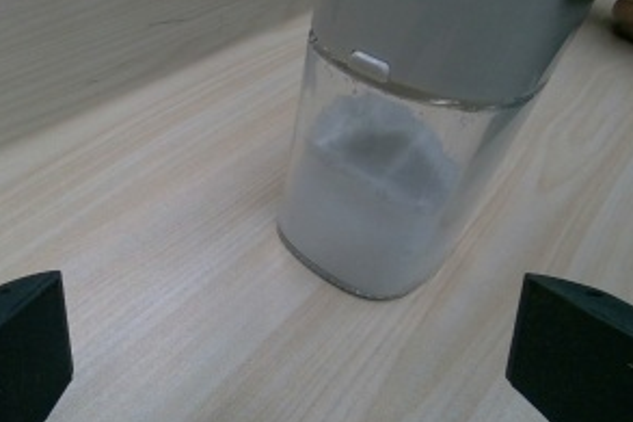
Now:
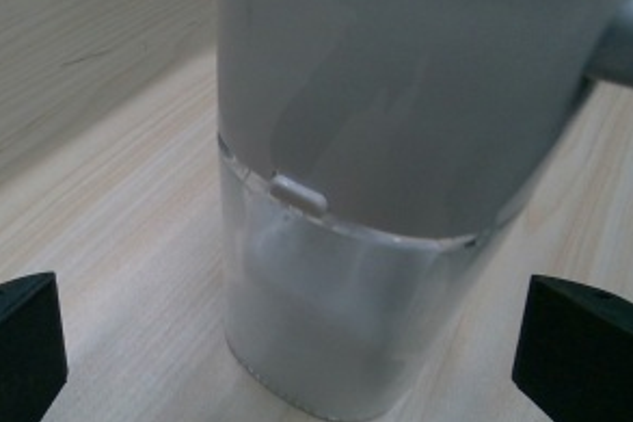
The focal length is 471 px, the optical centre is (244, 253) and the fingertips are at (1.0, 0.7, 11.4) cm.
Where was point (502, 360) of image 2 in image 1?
[502, 280]
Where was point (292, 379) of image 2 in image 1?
[333, 256]
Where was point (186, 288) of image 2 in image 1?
[248, 194]
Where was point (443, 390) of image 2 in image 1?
[452, 290]
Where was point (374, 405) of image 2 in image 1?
[402, 282]
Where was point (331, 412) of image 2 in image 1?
[361, 287]
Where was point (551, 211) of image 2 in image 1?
[562, 181]
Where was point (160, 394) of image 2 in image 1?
[215, 267]
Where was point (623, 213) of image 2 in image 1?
[624, 192]
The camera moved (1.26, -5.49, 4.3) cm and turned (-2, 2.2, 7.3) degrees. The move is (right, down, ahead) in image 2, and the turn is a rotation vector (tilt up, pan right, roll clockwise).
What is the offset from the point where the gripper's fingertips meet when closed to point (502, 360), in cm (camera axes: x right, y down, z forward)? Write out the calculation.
Same point in image 1: (502, 280)
Lens distortion: small
Corrected for the turn = (502, 280) rotated by (2, -2.2, -7.3) degrees = (479, 232)
Parallax in y = 232 - 360 = -128 px
Pixels from centre = 232 - 253 = -21 px
Depth = (focal length * move down - pixels from centre * move ahead) / parallax = (471 * (-5.49) - (-21) * 4.3) / (-128) = (-2585.79 - (-90.3)) / (-128) = -2495.49 / (-128) = 19.5 cm
Right of the camera = (x - centre x) * depth / focal length = (502 - 244) * 19.5 / 471 = 10.7 cm
Down from the camera = (y - centre y) * depth / focal length = (360 - 253) * 19.5 / 471 = 4.4 cm
Offset = (right, down, depth) - fingertips = (10.7, 4.4, 19.5) - (1.0, 0.7, 11.4) = (9.7, 3.7, 8.1) cm
Between the fingers? no
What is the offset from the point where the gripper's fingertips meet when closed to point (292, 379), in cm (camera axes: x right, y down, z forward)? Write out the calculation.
Same point in image 1: (333, 256)
Lens distortion: small
Corrected for the turn = (333, 256) rotated by (2, -2.2, -7.3) degrees = (313, 230)
Parallax in y = 230 - 379 = -149 px
Pixels from centre = 230 - 253 = -23 px
Depth = (focal length * move down - pixels from centre * move ahead) / parallax = (471 * (-5.49) - (-23) * 4.3) / (-149) = (-2585.79 - (-98.9)) / (-149) = -2486.89 / (-149) = 16.7 cm
Right of the camera = (x - centre x) * depth / focal length = (292 - 244) * 16.7 / 471 = 1.7 cm
Down from the camera = (y - centre y) * depth / focal length = (379 - 253) * 16.7 / 471 = 4.5 cm
Offset = (right, down, depth) - fingertips = (1.7, 4.5, 16.7) - (1.0, 0.7, 11.4) = (0.7, 3.8, 5.3) cm
Between the fingers? no
